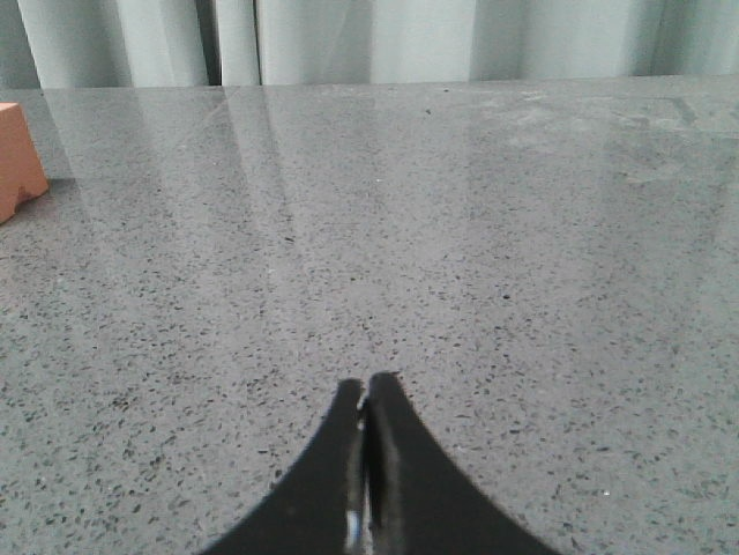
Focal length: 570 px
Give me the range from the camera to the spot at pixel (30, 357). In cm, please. 24.4 centimeters
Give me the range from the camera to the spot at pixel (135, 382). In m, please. 0.229 meters
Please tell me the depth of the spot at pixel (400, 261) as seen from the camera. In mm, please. 302 millimeters
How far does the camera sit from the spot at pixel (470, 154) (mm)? 436 millimeters
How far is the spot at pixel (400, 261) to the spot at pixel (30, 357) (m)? 0.176 meters
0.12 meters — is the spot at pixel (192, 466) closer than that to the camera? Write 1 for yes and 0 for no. 0
